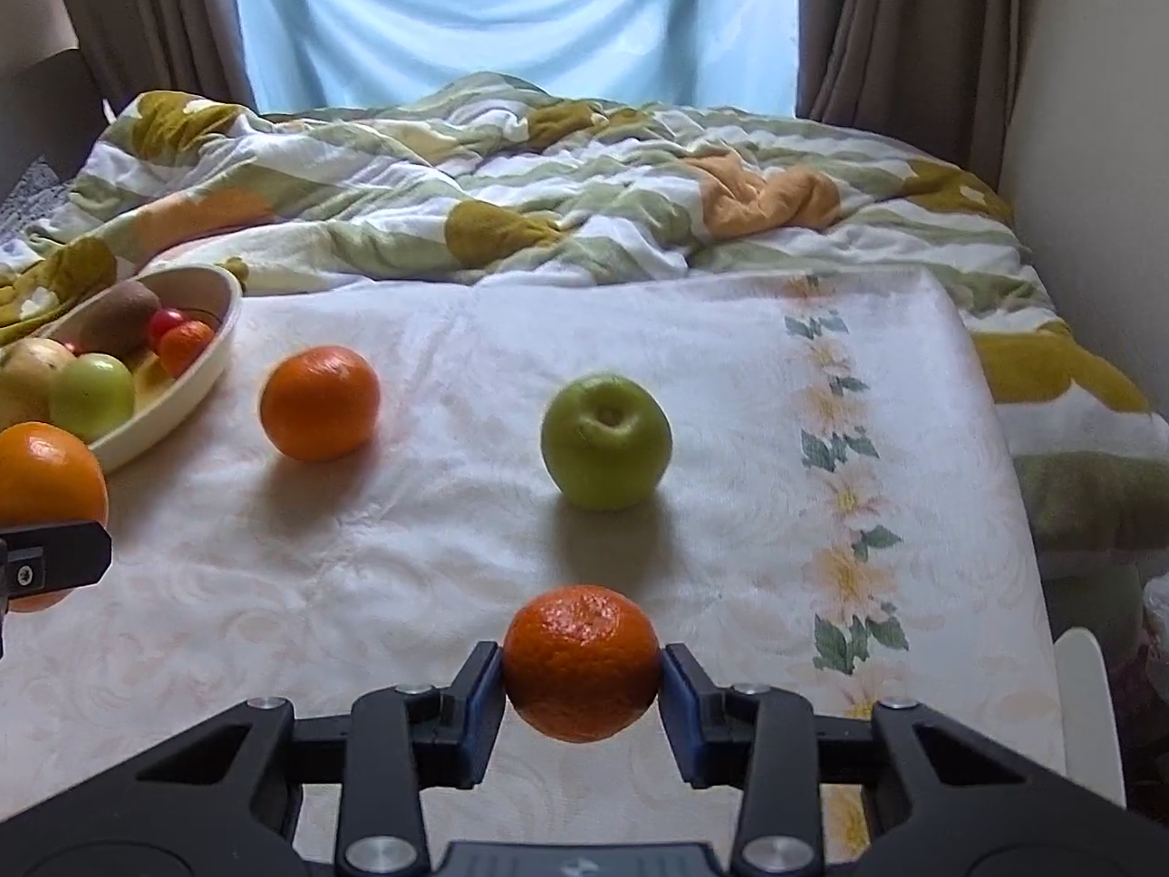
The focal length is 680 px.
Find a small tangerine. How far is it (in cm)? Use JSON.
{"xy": [580, 663], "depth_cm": 12.4}
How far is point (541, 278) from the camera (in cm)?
58.5
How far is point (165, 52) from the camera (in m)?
1.06
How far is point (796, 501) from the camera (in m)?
0.26
